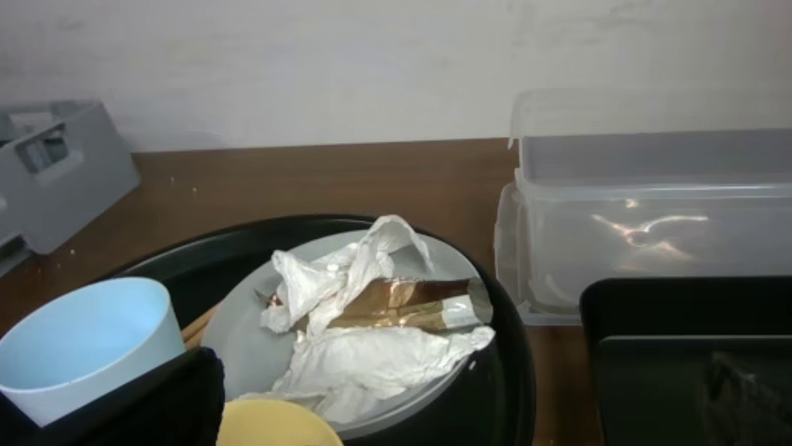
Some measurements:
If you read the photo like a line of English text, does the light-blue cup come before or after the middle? Before.
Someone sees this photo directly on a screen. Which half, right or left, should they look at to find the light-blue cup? Left.
